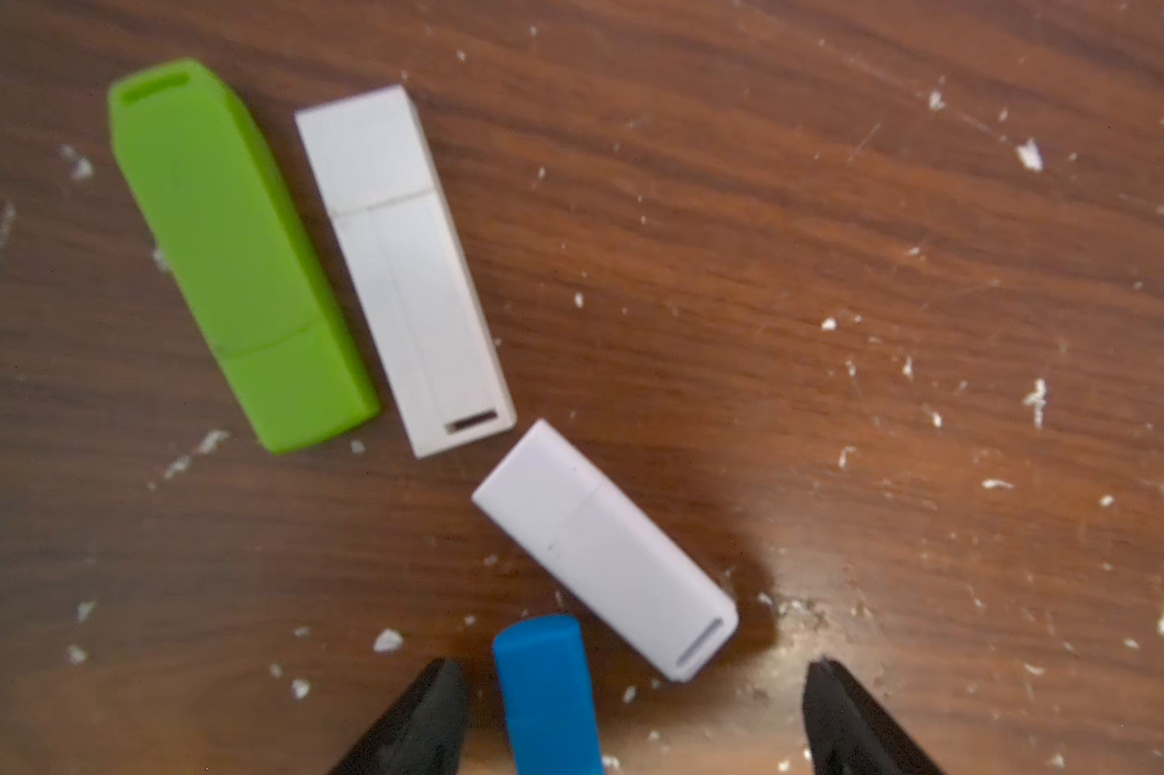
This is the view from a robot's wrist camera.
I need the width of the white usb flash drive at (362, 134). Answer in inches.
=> 0.7 in
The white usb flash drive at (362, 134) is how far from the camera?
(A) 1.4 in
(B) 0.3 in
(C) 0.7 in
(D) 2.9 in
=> (D)
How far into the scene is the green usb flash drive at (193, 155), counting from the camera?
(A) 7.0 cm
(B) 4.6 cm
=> (A)
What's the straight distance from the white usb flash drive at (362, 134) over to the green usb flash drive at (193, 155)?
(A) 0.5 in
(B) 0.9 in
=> (B)
